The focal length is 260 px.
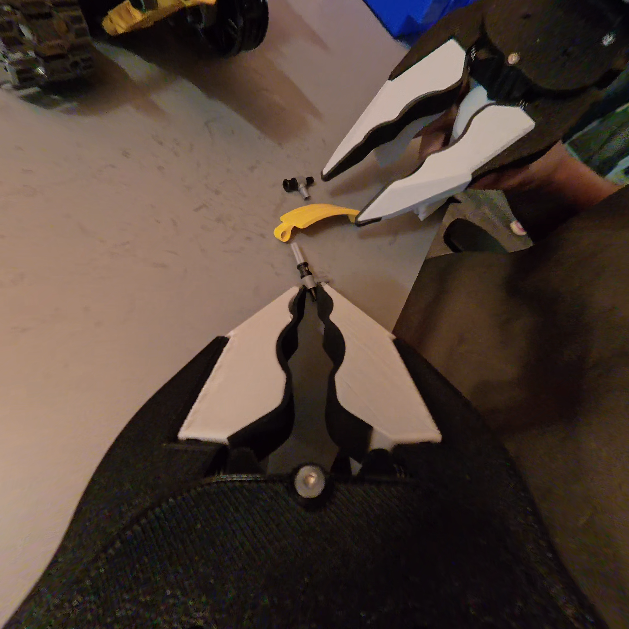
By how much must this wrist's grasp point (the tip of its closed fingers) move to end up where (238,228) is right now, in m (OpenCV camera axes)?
(-0.045, -0.037, 0.005)

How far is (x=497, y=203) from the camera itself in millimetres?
1957

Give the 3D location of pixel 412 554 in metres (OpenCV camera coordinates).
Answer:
(0.016, 0.039, 0.043)

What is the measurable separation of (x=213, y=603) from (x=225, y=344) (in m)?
0.065

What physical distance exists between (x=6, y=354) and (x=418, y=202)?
7.96 inches

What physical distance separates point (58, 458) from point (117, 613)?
90mm

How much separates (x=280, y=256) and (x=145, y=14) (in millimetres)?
134

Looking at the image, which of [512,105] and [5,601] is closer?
[5,601]

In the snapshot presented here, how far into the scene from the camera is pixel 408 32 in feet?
1.092

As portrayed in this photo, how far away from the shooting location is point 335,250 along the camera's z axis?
185 mm

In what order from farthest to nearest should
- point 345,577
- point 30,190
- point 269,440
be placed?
point 30,190 > point 269,440 > point 345,577

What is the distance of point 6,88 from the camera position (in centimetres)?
12.6

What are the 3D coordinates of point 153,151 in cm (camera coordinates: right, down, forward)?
(-9.1, -9.2, 14.9)

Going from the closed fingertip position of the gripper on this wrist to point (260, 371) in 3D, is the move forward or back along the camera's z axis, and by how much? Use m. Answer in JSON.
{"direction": "back", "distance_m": 0.071}

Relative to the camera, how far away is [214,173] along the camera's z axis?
0.531 feet

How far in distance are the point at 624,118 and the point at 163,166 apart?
177.15 inches

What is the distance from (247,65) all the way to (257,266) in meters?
0.172

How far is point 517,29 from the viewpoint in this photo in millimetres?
141

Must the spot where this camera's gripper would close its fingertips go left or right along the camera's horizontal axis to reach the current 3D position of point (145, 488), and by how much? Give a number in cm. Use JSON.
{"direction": "left", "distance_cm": 3.5}

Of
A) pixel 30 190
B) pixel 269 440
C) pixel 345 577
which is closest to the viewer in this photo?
pixel 345 577

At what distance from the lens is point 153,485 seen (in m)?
0.055

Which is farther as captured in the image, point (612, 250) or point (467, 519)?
point (612, 250)

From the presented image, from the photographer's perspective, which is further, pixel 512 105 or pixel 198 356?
pixel 512 105

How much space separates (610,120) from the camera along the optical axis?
274.8 centimetres

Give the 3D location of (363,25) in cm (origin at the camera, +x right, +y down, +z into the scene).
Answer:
(5.6, -33.4, 30.4)

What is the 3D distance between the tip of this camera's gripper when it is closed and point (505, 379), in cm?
13.1

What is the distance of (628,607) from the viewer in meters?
0.088
